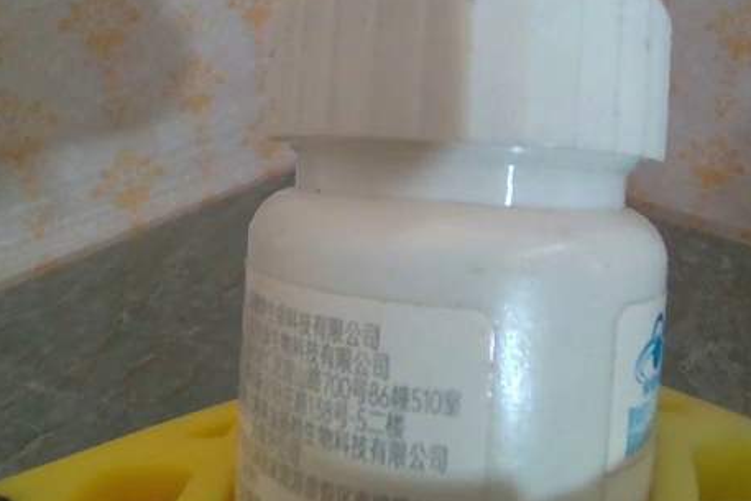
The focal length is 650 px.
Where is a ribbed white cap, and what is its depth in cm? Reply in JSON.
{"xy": [403, 45], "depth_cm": 5.2}
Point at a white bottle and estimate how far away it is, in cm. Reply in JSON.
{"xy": [456, 294], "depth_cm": 5.0}
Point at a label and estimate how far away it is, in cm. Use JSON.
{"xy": [363, 398], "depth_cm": 5.2}
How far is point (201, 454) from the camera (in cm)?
7.0
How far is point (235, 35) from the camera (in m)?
0.555
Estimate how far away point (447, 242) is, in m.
0.051
